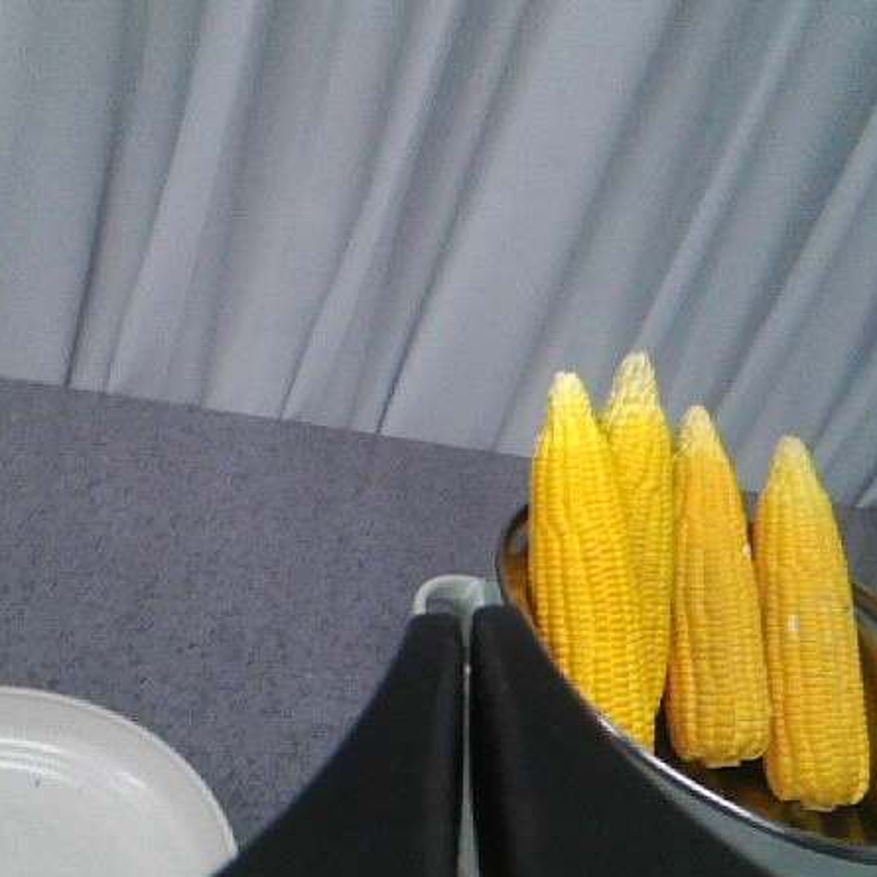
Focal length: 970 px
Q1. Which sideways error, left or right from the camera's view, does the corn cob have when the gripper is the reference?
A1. right

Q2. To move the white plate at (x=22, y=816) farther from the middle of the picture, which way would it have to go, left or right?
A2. left

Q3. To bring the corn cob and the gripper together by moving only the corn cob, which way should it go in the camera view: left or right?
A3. left

